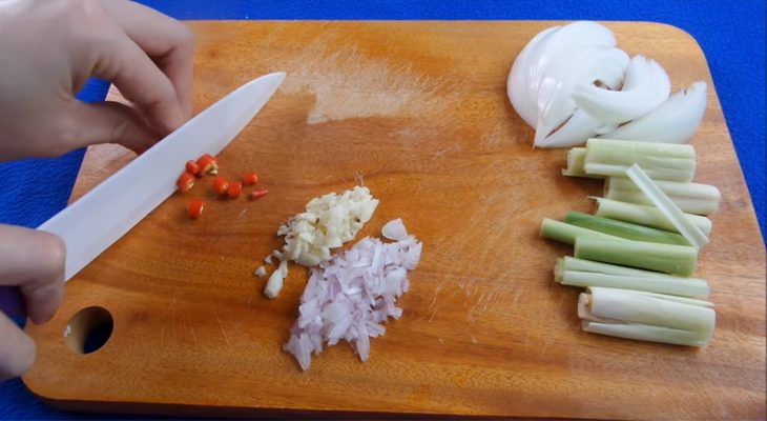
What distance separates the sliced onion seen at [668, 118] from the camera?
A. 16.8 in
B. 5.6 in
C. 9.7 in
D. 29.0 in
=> A
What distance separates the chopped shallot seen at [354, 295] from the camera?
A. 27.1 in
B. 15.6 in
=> B
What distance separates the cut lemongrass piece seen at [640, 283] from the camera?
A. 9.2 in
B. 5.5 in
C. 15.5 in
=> C
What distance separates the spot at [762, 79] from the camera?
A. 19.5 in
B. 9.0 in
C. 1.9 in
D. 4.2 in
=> A
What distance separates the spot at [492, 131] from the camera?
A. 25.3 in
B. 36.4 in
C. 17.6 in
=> C
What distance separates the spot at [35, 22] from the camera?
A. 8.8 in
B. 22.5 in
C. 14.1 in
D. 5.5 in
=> C
